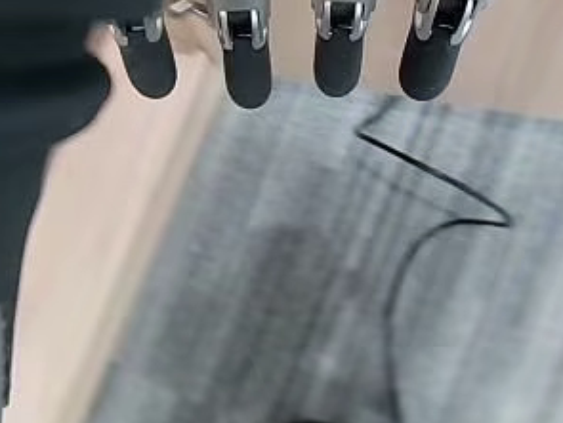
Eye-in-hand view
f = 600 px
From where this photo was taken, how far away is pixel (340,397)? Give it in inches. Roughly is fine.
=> 24
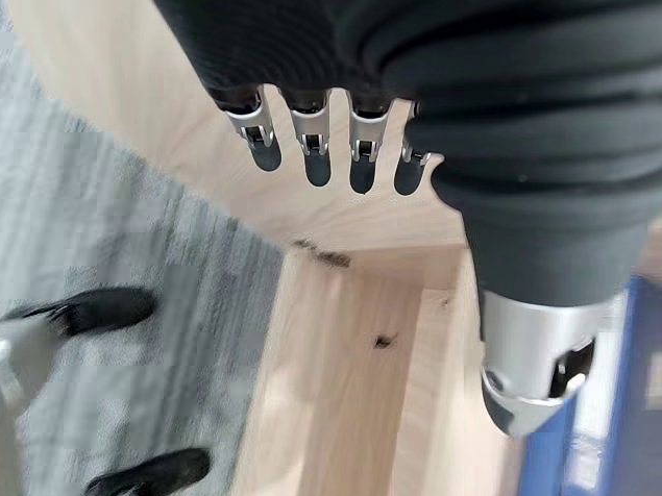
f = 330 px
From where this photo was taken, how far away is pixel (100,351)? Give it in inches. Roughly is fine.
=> 20
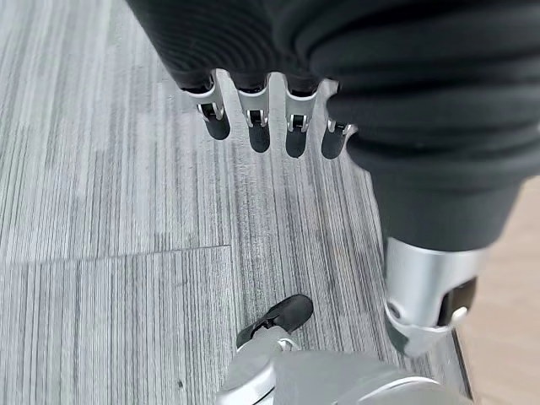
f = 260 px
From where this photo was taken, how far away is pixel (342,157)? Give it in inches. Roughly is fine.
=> 28
